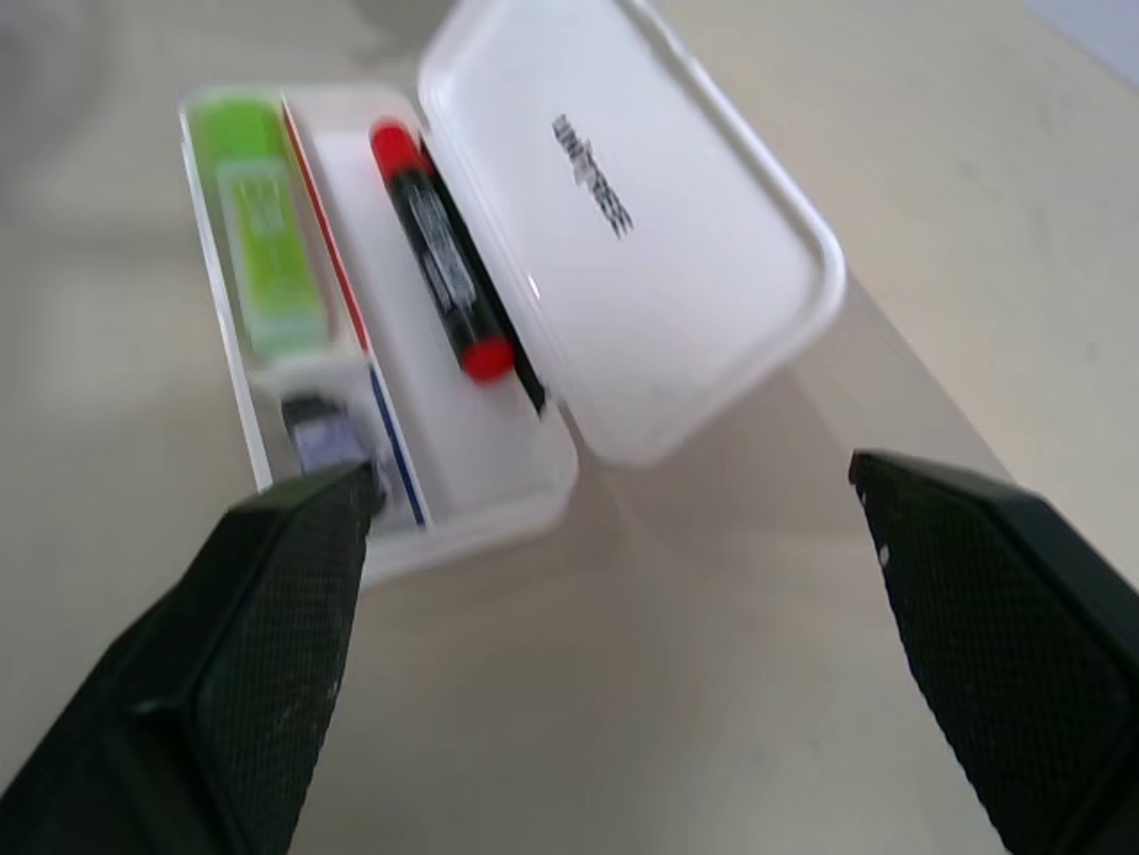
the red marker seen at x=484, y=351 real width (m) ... 0.015
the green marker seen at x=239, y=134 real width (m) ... 0.022
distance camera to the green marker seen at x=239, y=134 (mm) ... 243
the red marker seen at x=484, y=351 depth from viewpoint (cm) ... 21.5
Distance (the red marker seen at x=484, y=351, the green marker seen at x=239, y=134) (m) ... 0.122
